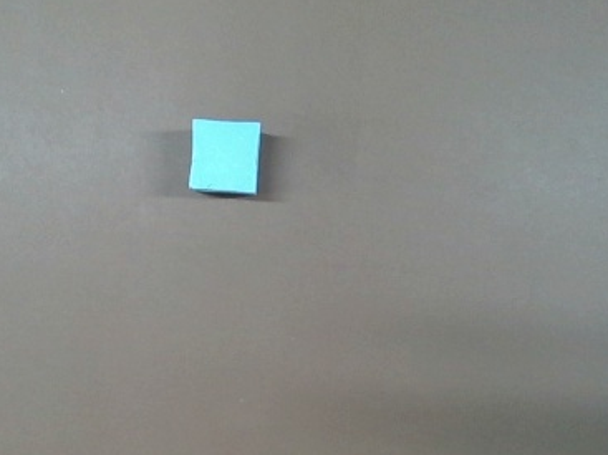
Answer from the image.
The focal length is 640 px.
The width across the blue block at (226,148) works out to 5.5 cm.
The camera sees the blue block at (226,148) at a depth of 55.0 cm.
